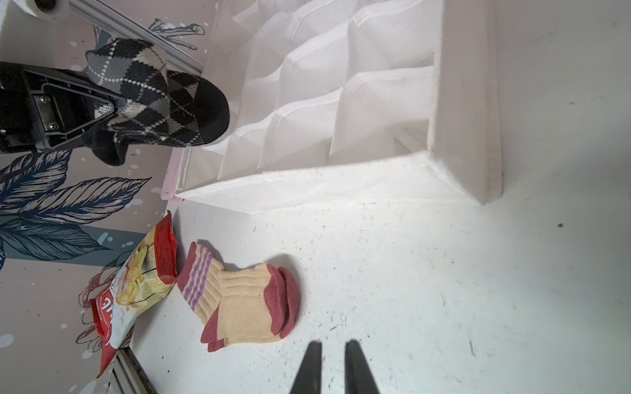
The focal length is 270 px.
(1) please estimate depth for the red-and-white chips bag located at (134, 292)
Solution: 52.6 centimetres.
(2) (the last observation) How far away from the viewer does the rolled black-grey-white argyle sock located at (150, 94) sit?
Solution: 24.4 centimetres.
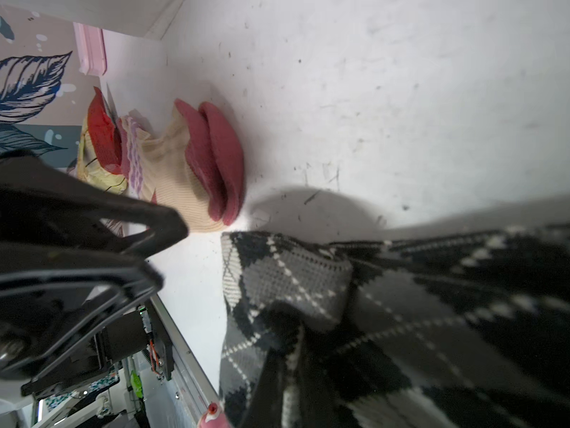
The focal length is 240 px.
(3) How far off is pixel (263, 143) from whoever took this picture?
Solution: 11.8 centimetres.
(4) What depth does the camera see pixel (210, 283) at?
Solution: 20.6 centimetres.
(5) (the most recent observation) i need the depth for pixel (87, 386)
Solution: 35.6 centimetres.
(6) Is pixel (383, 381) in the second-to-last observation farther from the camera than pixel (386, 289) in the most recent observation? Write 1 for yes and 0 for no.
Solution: 1
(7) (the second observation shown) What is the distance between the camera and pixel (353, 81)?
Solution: 7.5 centimetres.
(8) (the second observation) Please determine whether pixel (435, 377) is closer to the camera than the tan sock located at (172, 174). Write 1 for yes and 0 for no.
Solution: 1
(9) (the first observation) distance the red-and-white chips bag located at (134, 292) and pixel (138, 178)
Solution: 31.7 centimetres.
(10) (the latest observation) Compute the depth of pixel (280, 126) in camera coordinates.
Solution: 10.5 centimetres.
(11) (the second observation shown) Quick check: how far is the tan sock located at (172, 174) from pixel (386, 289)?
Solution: 18.9 centimetres.
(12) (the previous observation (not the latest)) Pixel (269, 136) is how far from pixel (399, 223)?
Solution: 13.7 centimetres.
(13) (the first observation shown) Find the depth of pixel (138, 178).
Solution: 72.8 centimetres.
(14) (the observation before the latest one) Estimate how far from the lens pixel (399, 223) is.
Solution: 22.6 centimetres.
